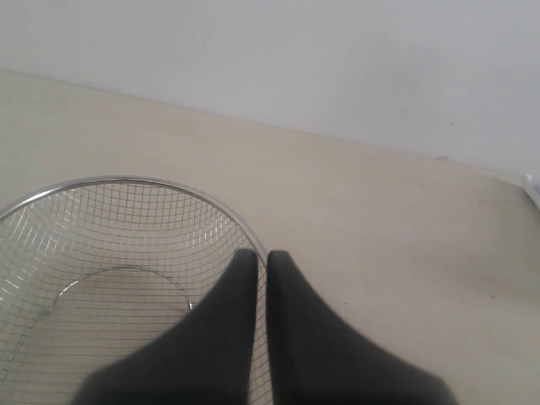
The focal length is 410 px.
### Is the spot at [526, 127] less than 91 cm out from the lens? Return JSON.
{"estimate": true}

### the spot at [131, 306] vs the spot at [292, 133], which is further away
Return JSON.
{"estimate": "spot at [292, 133]"}

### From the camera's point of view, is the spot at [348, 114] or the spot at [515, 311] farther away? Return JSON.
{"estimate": "spot at [348, 114]"}

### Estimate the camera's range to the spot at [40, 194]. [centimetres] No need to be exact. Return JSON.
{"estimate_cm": 30}

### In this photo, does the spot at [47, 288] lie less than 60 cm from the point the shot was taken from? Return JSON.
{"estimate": true}

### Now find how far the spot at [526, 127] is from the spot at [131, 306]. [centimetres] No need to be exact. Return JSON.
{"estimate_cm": 65}

